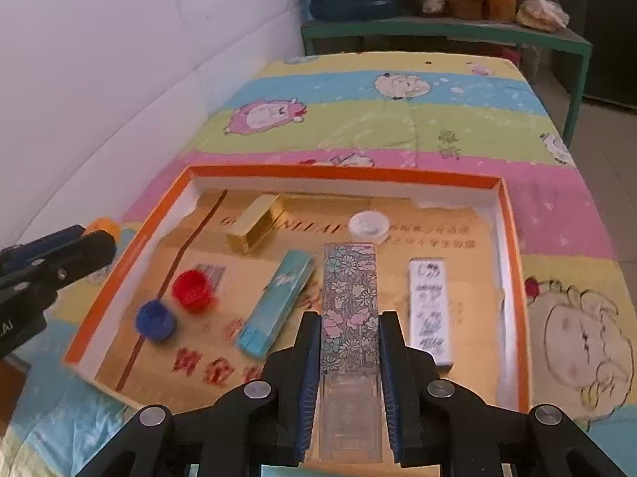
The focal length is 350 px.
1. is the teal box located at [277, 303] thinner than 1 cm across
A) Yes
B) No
B) No
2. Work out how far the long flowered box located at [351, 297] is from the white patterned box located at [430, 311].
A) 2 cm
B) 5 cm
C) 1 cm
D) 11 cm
D) 11 cm
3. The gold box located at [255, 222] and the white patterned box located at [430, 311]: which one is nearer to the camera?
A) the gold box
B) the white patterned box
B) the white patterned box
